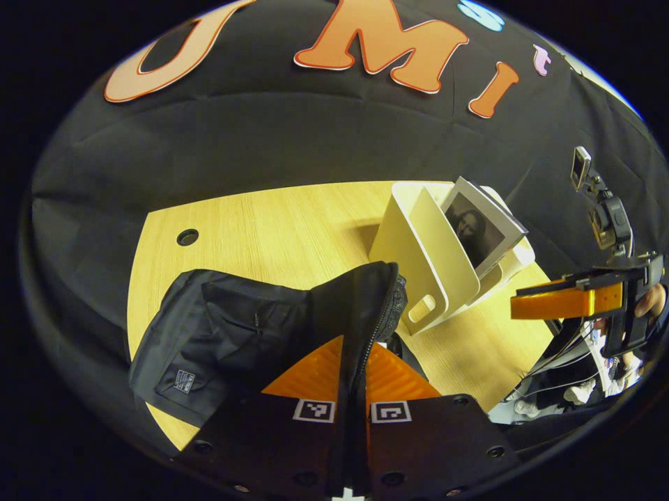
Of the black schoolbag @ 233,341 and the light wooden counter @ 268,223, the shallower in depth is the black schoolbag.
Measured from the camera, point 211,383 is 22 cm away.
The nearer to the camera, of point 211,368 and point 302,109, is point 211,368.
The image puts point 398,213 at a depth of 35 cm.
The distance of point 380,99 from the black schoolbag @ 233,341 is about 65 cm.
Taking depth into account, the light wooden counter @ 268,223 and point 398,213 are 32 cm apart.
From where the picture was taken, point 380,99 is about 43 cm away.
